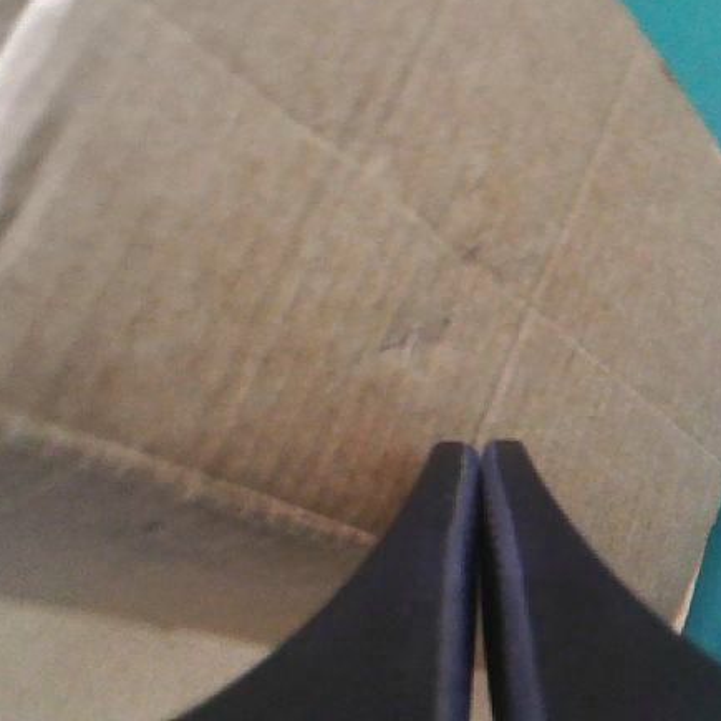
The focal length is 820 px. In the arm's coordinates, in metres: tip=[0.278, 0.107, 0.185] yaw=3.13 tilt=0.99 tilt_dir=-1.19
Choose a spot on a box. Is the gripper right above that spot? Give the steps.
Box: at (350, 257)
Spot straight below the gripper: (696, 611)
Gap right in the image ≈ -0.001 m
Gap up in the image ≈ 0.026 m
Image right, in the arm's axes = (cos(yaw), sin(yaw)) = (cos(3.13), sin(3.13)) = (-1.000, 0.012)
Image up, in the arm's axes = (-sin(yaw), cos(yaw)) = (-0.012, -1.000)
Move = gap right × image right + gap up × image up = -0.001 × (-1.000, 0.012) + 0.026 × (-0.012, -1.000) = (0.001, -0.026) m
Goal = tip + move = (0.278, 0.107) + (0.001, -0.026) = (0.279, 0.081) m
Distance to move = √(0.001² + (-0.026)²) = 0.026 m
Lined up (within 0.02 m)? 0.026 ≥ 0.02, so no
